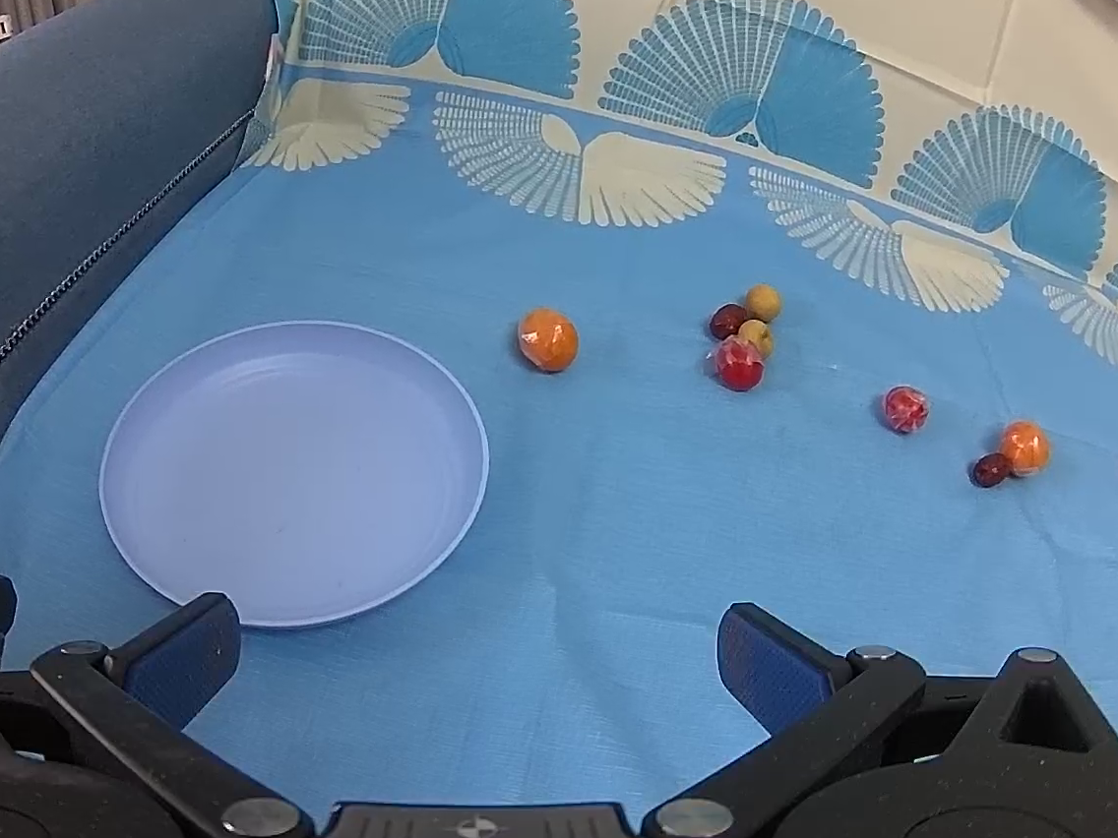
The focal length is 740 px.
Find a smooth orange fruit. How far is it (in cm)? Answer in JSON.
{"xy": [548, 338], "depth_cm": 44.9}
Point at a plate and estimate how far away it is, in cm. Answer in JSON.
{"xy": [302, 471], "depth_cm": 38.2}
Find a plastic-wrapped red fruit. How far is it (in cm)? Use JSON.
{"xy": [740, 365], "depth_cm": 44.8}
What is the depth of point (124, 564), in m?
0.331
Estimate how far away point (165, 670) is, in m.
0.102
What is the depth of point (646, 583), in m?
0.355
